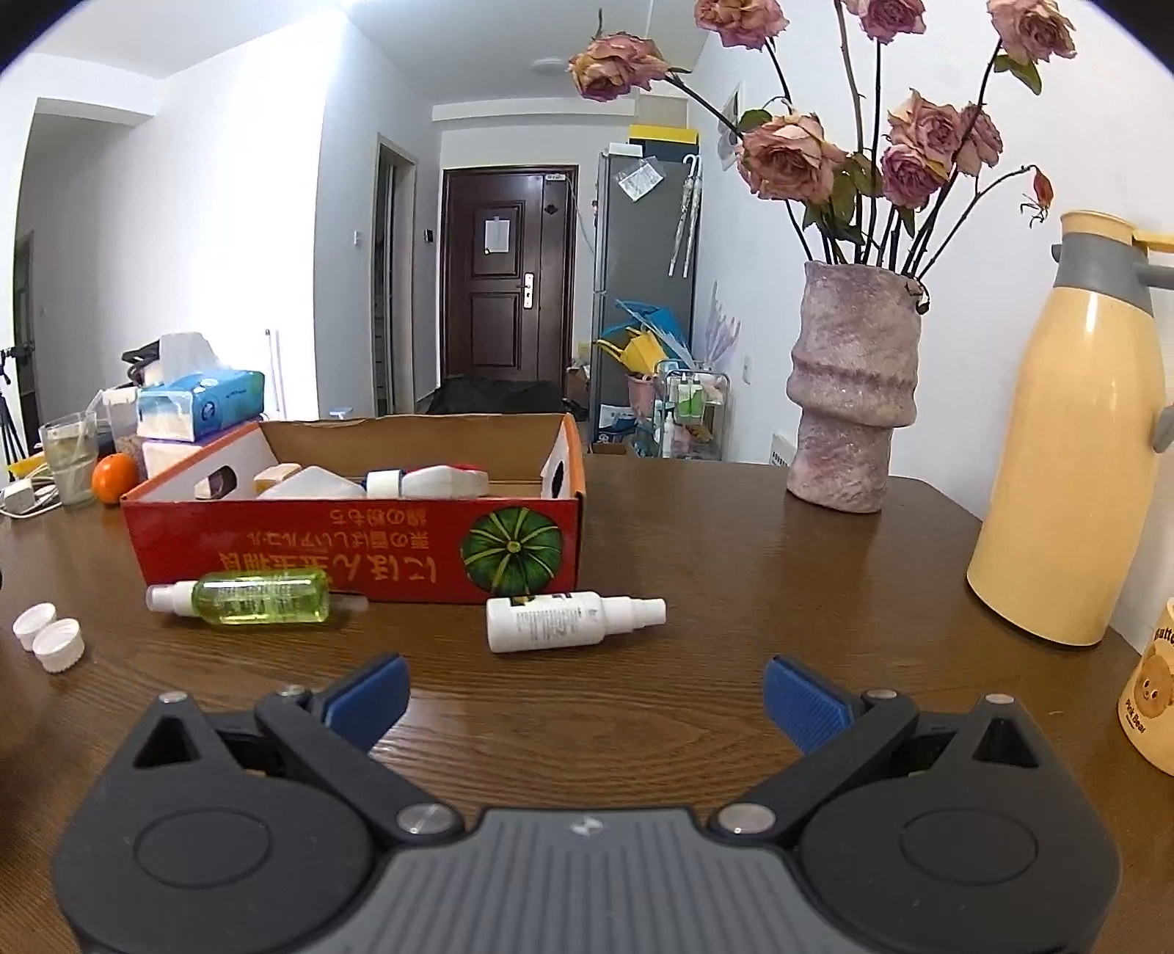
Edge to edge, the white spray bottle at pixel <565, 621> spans 0.029 metres.
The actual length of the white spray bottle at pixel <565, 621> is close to 0.099 metres.
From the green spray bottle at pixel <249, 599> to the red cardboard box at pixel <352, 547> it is 0.073 metres.
